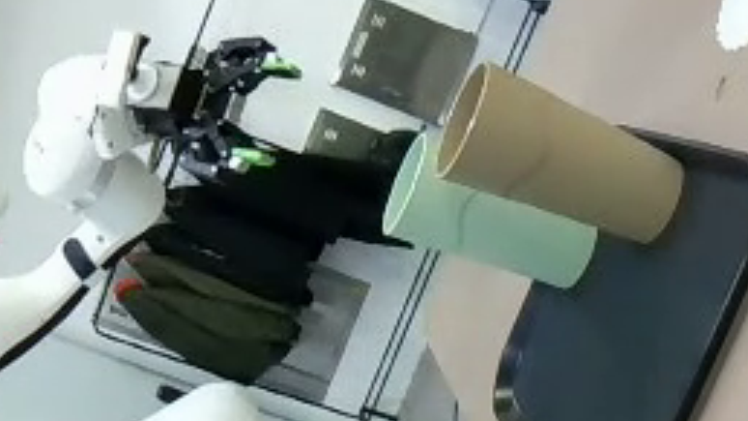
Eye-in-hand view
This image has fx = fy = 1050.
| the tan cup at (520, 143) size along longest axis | 17.1 centimetres |
